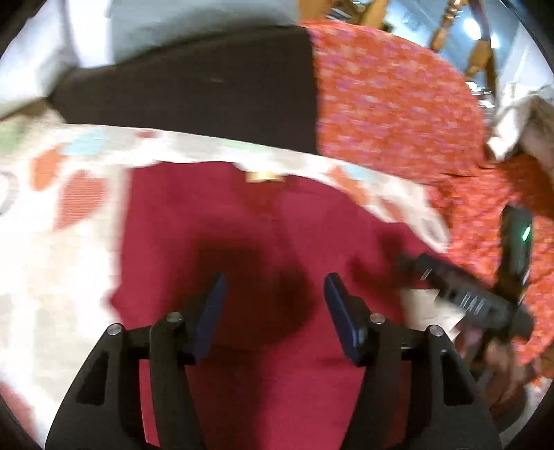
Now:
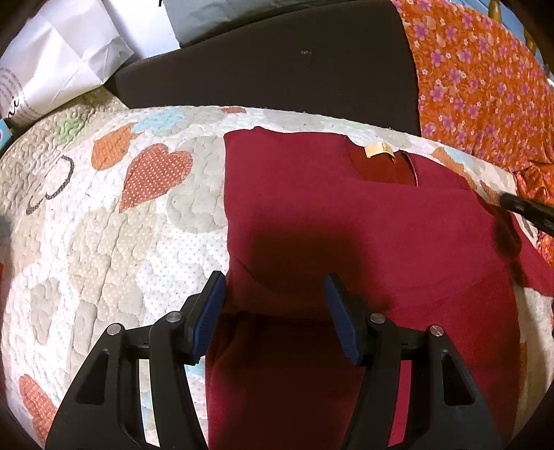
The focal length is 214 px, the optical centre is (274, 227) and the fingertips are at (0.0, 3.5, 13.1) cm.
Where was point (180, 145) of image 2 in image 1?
[101, 172]
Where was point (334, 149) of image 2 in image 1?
[224, 177]
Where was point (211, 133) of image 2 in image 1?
[126, 161]
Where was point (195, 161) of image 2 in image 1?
[112, 189]
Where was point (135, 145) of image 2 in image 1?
[65, 169]
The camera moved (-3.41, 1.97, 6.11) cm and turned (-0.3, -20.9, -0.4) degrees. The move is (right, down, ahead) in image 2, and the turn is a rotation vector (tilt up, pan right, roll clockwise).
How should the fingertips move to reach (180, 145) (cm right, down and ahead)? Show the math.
Match in image 1: (101, 172)
Lens distortion: too large to triangulate
Depth: about 22.8 cm
Right of the camera: about -11.3 cm
Down from the camera: about -9.8 cm
From the fingertips = (right, down, depth) - fingertips = (-11.3, -9.8, 22.8) - (0.0, 3.5, 13.1) = (-11.3, -13.3, 9.7) cm
Would closing now pinch that exact spot? no
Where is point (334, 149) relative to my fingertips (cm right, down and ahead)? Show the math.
Match in image 1: (224, 177)
Lens distortion: too large to triangulate
Depth: about 22.5 cm
Right of the camera: about 6.9 cm
Down from the camera: about -8.8 cm
From the fingertips = (right, down, depth) - fingertips = (6.9, -8.8, 22.5) - (0.0, 3.5, 13.1) = (6.9, -12.3, 9.4) cm
Would closing now pinch that exact spot? no
